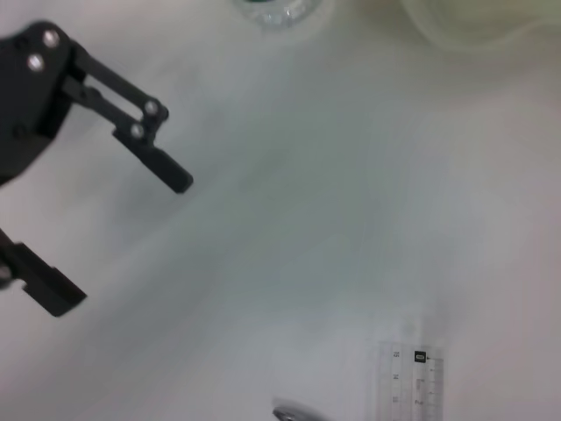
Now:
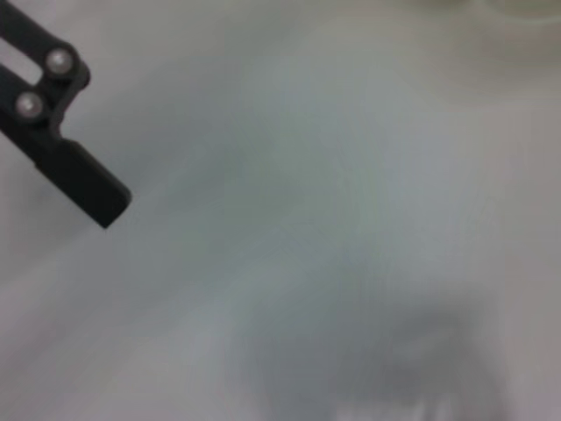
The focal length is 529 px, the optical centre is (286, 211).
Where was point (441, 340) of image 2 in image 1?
[433, 281]
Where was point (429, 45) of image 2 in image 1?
[426, 63]
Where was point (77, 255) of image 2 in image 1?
[177, 228]
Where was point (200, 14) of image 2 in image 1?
[258, 54]
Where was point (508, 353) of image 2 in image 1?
[485, 289]
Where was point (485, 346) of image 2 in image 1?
[467, 284]
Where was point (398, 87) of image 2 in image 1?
[402, 96]
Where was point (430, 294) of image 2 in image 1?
[425, 247]
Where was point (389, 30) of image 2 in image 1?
[396, 54]
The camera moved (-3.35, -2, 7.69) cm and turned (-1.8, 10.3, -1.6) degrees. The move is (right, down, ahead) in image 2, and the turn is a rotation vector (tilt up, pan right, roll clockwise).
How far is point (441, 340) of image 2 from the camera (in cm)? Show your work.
In image 1: (433, 281)
Lens distortion: small
Without the rotation = (433, 281) rotated by (1.8, -10.3, 1.6) degrees = (332, 265)
Parallax in x = 332 - 441 = -109 px
Pixels from centre = 332 - 286 = 46 px
Depth = (focal length * move right - pixels from centre * move ahead) / parallax = (529 * (-3.35) - 46 * 7.69) / (-109) = (-1772.15 - 353.74) / (-109) = -2125.89 / (-109) = 19.5 cm
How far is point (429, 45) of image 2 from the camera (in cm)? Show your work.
In image 1: (426, 63)
Lens distortion: small
Without the rotation = (426, 63) rotated by (1.8, -10.3, 1.6) degrees = (333, 52)
Parallax in x = 333 - 429 = -96 px
Pixels from centre = 333 - 286 = 47 px
Depth = (focal length * move right - pixels from centre * move ahead) / parallax = (529 * (-3.35) - 47 * 7.69) / (-96) = (-1772.15 - 361.43) / (-96) = -2133.58 / (-96) = 22.2 cm
